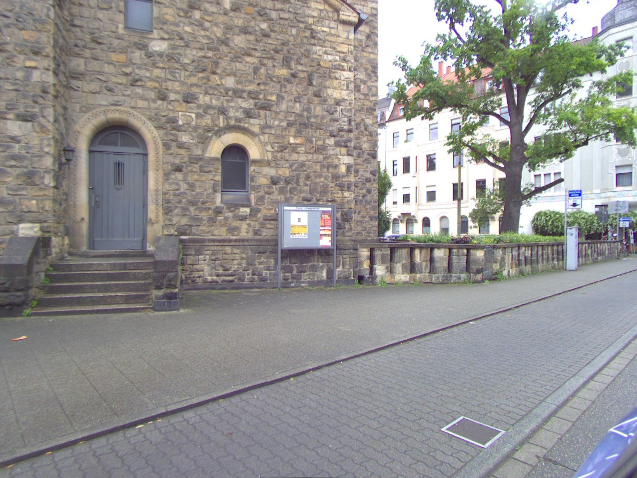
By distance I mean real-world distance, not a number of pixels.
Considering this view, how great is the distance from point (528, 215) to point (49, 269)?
41894mm

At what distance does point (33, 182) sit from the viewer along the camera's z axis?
7088 mm

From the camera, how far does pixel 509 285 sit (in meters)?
10.9

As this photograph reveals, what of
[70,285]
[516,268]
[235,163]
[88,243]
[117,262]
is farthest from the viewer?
[516,268]

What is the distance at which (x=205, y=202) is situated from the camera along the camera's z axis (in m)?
9.12

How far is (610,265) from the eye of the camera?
18.0 m

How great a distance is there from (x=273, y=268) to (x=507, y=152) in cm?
2749

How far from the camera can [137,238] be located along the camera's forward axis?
889cm

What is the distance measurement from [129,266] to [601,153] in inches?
1603

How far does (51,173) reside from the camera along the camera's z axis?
23.6ft

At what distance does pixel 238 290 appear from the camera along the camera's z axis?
898 centimetres

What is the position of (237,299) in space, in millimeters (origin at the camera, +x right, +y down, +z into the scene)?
(-1628, 1154, 7844)

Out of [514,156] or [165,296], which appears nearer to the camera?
[165,296]

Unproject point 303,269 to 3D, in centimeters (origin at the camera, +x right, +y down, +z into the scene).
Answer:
(-38, 73, 975)

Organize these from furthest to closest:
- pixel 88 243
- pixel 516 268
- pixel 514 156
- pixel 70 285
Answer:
1. pixel 514 156
2. pixel 516 268
3. pixel 88 243
4. pixel 70 285

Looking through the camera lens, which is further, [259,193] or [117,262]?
[259,193]

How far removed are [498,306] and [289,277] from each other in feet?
15.1

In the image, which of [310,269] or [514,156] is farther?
[514,156]

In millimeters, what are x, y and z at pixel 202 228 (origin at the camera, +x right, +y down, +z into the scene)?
(-2688, -239, 9097)

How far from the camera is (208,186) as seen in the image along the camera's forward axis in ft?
30.0

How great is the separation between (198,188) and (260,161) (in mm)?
1584

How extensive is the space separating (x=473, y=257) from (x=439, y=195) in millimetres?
37156

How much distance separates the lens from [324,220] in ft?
32.0
